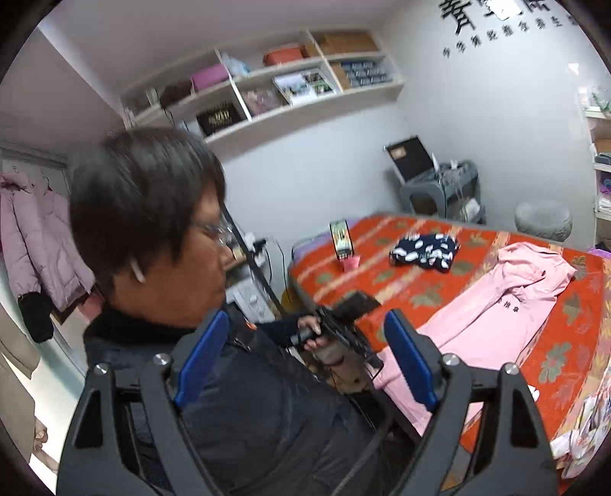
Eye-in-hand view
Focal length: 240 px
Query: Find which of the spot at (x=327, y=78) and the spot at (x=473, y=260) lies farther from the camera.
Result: the spot at (x=327, y=78)
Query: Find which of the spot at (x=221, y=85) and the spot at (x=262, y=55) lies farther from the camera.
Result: the spot at (x=262, y=55)
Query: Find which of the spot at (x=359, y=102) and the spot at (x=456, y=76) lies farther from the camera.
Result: the spot at (x=359, y=102)
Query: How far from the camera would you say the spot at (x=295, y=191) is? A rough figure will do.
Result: approximately 145 cm
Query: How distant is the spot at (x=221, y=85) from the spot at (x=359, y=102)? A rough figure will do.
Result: approximately 102 cm
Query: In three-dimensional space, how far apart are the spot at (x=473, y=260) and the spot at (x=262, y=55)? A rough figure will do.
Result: approximately 164 cm
